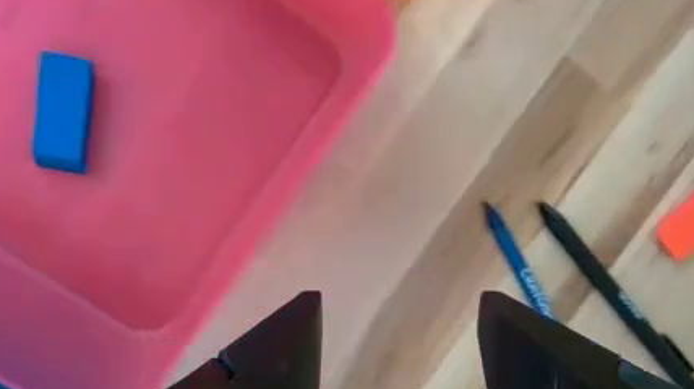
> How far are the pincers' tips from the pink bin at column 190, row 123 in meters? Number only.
0.170
